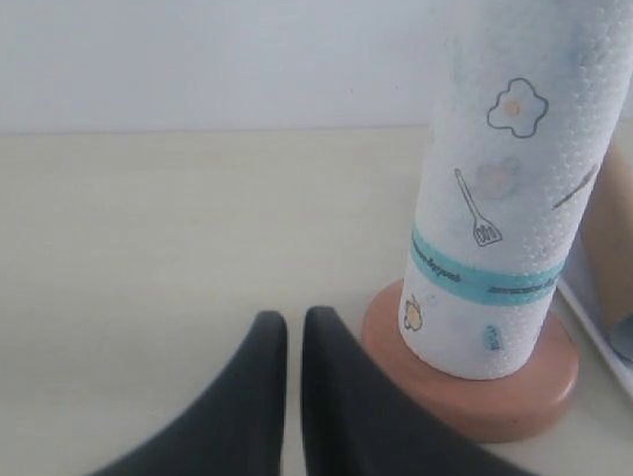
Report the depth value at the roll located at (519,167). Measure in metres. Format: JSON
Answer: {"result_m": 0.235}
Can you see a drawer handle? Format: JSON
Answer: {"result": false}
